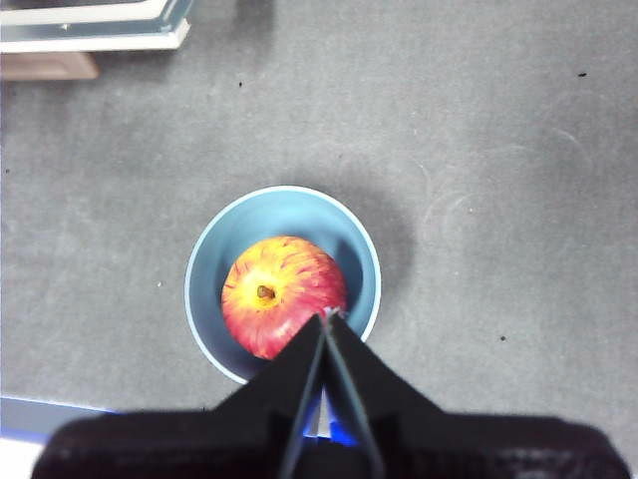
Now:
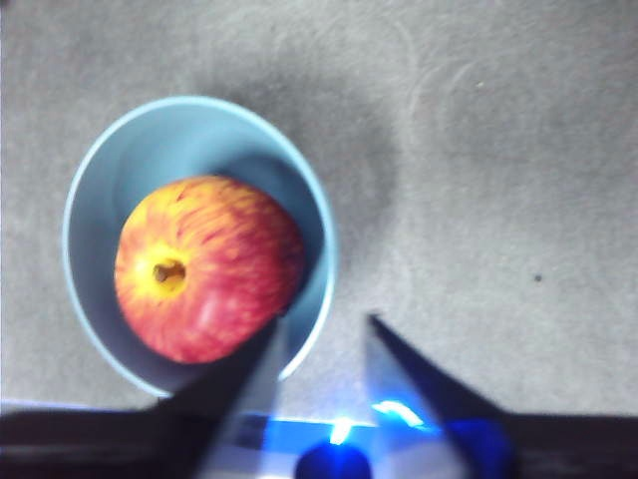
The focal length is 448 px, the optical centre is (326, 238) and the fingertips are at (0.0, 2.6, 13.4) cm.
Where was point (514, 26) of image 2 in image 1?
[493, 179]
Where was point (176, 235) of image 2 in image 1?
[280, 267]
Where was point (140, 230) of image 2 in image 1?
[253, 261]
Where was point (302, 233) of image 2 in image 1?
[345, 287]
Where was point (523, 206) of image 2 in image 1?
[495, 288]
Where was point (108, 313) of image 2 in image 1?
[208, 325]
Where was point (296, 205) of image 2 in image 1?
[345, 267]
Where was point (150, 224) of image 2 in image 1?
[262, 258]
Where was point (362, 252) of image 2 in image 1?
[383, 307]
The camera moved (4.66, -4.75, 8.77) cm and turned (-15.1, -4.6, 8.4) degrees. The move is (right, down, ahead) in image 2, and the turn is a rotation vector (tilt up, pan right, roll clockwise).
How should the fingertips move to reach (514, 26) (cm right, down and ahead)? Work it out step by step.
Match in image 1: (493, 179)
Lens distortion: small
With the camera's turn undone = (493, 179) rotated by (15.1, 4.6, -8.4) degrees = (530, 17)
Disparity in x = 530 - 514 = 16 px
Pixels from centre = 530 - 326 = 204 px
Depth = (focal length * move right - pixels from centre * move ahead) / disparity = (448 * 4.66 - 204 * 8.77) / 16 = (2087.68 - 1789.08) / 16 = 298.6 / 16 = 18.7 cm
Right of the camera = (x - centre x) * depth / focal length = (514 - 326) * 18.7 / 448 = 7.8 cm
Down from the camera = (y - centre y) * depth / focal length = (26 - 238) * 18.7 / 448 = -8.8 cm
Offset = (right, down, depth) - fingertips = (7.8, -8.8, 18.7) - (0.0, 2.6, 13.4) = (7.8, -11.4, 5.3) cm
Would the fingertips close on that exact spot? no
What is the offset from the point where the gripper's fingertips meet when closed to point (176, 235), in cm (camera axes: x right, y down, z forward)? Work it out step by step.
Match in image 1: (280, 267)
Lens distortion: small
With the camera's turn undone = (280, 267) rotated by (15.1, 4.6, -8.4) degrees = (312, 152)
Disparity in x = 312 - 176 = 136 px
Pixels from centre = 312 - 326 = -14 px
Depth = (focal length * move right - pixels from centre * move ahead) / disparity = (448 * 4.66 - (-14) * 8.77) / 136 = (2087.68 - (-122.78)) / 136 = 2210.46 / 136 = 16.3 cm
Right of the camera = (x - centre x) * depth / focal length = (176 - 326) * 16.3 / 448 = -5.5 cm
Down from the camera = (y - centre y) * depth / focal length = (235 - 238) * 16.3 / 448 = -0.1 cm
Offset = (right, down, depth) - fingertips = (-5.5, -0.1, 16.3) - (0.0, 2.6, 13.4) = (-5.5, -2.7, 2.9) cm
Would the fingertips close on that exact spot? no
